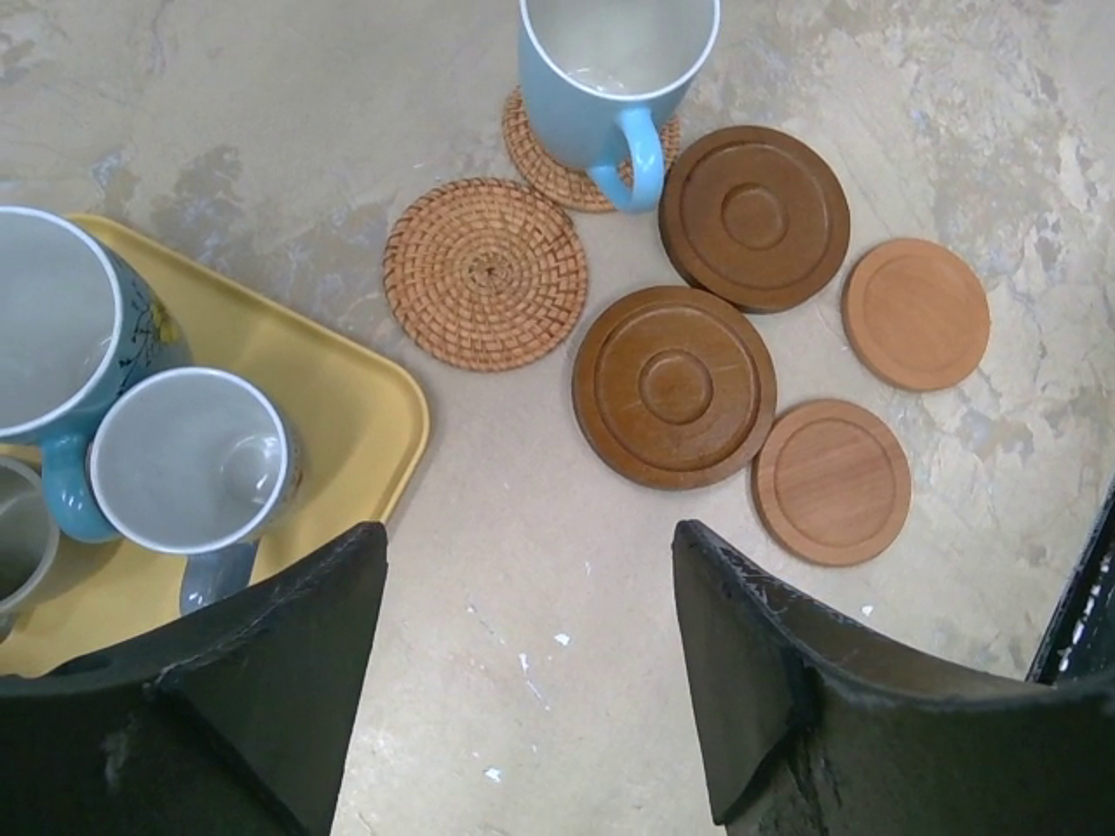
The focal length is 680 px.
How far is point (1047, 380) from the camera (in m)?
0.397
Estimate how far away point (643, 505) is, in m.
0.354
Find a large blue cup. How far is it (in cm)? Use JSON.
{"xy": [610, 68], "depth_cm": 33.5}
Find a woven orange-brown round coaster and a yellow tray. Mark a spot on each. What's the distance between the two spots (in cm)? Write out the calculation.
Woven orange-brown round coaster: at (485, 269), depth ~ 35.9 cm
Yellow tray: at (358, 410), depth ~ 34.1 cm
Difference across the image ~ 9.7 cm
Depth difference = 35.9 - 34.1 = 1.8 cm
Total distance = sqrt(difference across the image**2 + depth difference**2) = sqrt(9.7**2 + 1.8**2) = 9.9 cm
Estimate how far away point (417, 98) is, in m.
0.375
